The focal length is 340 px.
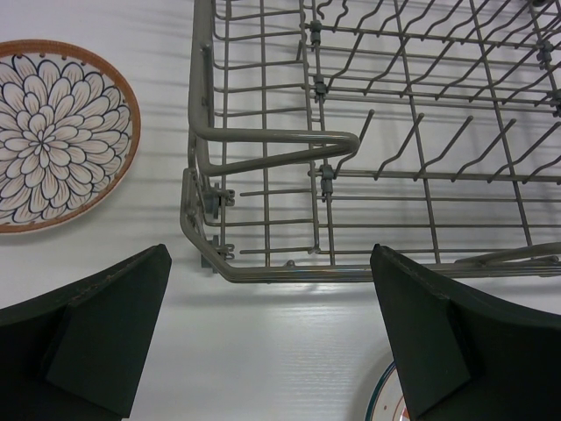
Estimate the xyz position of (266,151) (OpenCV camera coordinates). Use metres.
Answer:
(-0.019, -0.064, 0.371)

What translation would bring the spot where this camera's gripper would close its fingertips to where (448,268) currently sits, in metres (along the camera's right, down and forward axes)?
(0.111, 0.018, 0.067)

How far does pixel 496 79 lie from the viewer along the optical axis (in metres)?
0.46

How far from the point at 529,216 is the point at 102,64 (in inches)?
19.76

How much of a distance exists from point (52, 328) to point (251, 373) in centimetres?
26.4

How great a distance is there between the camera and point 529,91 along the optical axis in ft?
1.50

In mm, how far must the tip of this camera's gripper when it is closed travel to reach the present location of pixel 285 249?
193

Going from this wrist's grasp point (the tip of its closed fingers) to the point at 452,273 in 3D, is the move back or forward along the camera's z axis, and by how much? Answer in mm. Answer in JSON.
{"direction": "forward", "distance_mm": 67}

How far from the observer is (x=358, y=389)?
1.034 feet

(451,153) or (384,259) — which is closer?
(384,259)

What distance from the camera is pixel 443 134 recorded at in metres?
0.41

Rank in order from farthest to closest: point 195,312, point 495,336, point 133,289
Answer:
point 195,312 > point 133,289 > point 495,336

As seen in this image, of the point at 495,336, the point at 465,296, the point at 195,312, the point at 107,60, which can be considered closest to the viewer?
the point at 495,336

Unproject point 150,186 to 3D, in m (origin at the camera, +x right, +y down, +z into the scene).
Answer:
(-0.136, -0.025, 0.349)

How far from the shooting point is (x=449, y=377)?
0.261ft

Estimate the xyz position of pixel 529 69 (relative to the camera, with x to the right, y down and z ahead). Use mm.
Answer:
(342, -197, 473)

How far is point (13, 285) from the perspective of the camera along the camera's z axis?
30.4 cm

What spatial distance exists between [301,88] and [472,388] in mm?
379

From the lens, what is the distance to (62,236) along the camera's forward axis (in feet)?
1.05

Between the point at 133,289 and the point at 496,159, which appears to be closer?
the point at 133,289

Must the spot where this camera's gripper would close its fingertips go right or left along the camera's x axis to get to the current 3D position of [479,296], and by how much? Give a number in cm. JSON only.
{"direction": "right", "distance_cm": 5.7}

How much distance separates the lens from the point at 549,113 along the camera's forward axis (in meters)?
0.45

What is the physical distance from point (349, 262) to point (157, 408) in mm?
217

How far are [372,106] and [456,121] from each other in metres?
0.11

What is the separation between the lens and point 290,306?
331 mm
